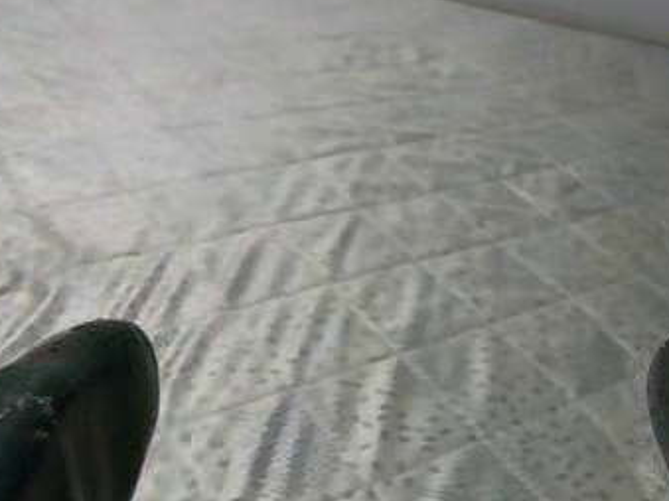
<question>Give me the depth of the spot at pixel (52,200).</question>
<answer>The depth is 72.7cm.</answer>
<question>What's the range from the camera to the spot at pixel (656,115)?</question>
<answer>The camera is 104.6cm from the spot at pixel (656,115).</answer>
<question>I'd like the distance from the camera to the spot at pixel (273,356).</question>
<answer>Roughly 59.9cm.</answer>
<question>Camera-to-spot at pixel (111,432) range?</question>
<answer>Roughly 8.6cm from the viewpoint.</answer>
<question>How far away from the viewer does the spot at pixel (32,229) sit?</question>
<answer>Its depth is about 68.8cm.</answer>
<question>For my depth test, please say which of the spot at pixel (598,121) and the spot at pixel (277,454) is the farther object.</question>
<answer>That would be the spot at pixel (598,121).</answer>
